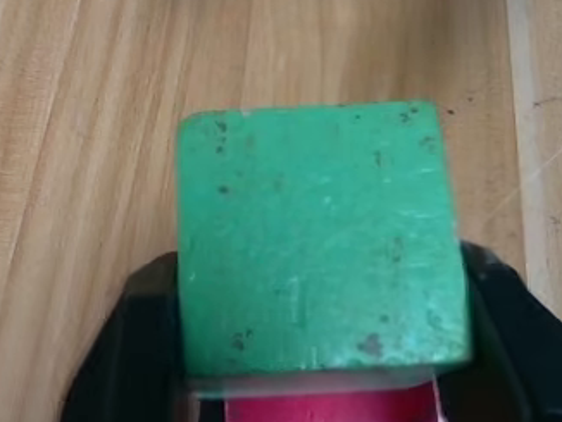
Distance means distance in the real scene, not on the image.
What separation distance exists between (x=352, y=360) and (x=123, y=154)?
12.3cm

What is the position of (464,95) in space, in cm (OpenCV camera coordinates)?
(5.4, -3.4, 21.2)

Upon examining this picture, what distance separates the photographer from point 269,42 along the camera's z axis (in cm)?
22.0

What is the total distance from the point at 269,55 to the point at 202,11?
0.091 feet

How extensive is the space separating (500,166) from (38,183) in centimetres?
13.3

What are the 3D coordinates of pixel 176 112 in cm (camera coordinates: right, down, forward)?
(-3.2, -3.0, 20.9)

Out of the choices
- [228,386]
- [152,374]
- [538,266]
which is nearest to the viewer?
[152,374]

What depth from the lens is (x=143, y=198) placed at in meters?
0.197

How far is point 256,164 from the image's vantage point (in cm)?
11.1

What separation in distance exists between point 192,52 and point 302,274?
0.132 metres

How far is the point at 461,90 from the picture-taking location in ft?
0.698

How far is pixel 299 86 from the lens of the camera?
0.703ft

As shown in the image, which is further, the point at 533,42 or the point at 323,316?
the point at 533,42

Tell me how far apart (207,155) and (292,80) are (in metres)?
0.109

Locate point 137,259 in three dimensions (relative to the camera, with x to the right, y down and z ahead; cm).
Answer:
(-4.0, 1.3, 18.9)

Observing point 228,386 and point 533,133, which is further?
point 533,133

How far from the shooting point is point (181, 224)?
10.8 centimetres

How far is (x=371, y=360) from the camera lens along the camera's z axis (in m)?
0.100

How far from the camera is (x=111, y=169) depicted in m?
0.200

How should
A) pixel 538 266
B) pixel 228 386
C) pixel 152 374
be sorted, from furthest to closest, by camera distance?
pixel 538 266 → pixel 228 386 → pixel 152 374

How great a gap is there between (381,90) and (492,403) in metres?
0.133

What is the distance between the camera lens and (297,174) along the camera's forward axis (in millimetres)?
110
